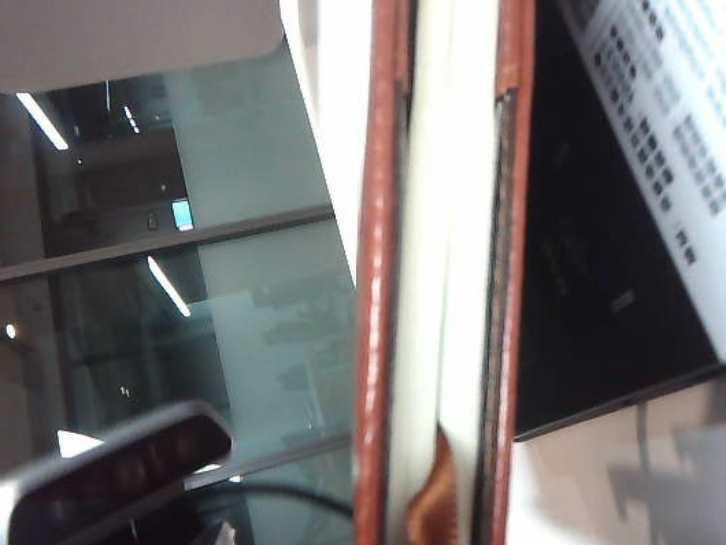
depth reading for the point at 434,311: 8.8 centimetres
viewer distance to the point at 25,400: 276.3 centimetres
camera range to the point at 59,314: 287.0 centimetres
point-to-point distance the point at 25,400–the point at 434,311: 309.4 centimetres
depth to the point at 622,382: 13.5 centimetres
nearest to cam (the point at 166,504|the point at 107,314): the point at 166,504
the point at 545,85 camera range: 14.0 centimetres
